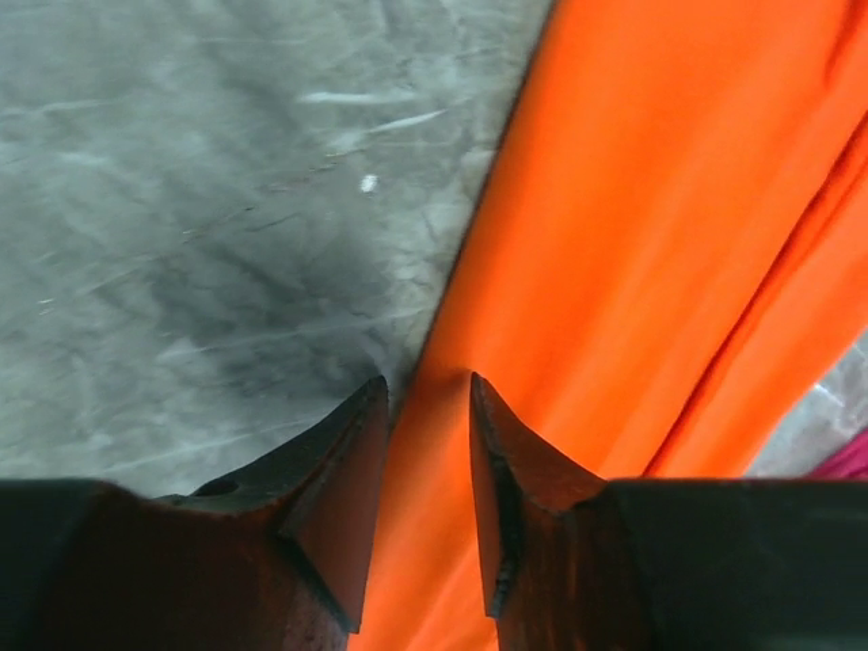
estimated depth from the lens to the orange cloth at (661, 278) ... 17.4 cm.
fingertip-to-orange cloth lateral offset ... 7.6 cm to the right.
